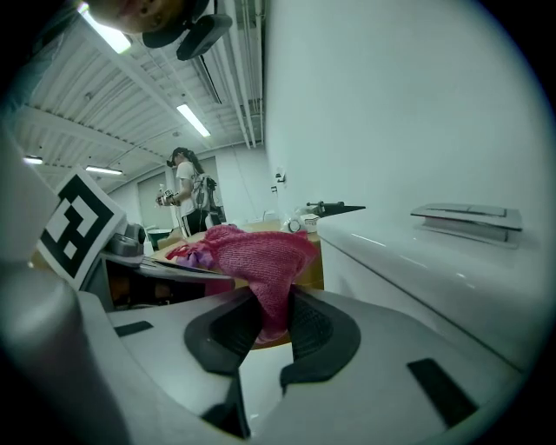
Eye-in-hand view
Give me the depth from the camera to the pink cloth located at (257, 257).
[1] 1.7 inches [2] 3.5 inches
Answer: [2]
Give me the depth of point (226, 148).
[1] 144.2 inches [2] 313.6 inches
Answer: [1]
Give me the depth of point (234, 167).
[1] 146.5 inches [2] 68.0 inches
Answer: [1]
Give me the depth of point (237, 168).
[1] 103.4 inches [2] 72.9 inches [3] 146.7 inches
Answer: [3]
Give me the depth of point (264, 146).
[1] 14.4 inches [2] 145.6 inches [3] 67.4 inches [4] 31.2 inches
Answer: [2]
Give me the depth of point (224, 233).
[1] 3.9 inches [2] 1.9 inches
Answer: [1]
